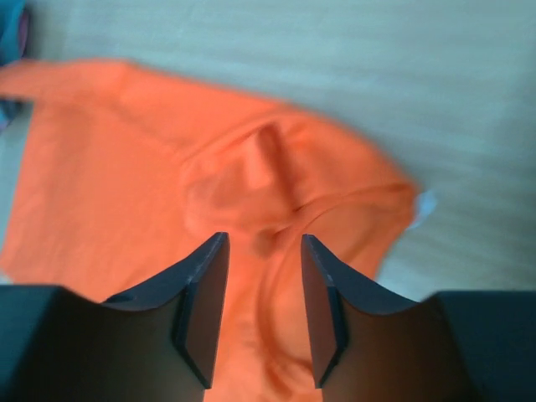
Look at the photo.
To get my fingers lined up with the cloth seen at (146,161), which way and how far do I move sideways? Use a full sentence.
Lining my fingers up with the cloth seen at (146,161) takes a sideways move of 14.5 cm left.
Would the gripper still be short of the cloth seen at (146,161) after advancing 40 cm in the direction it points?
no
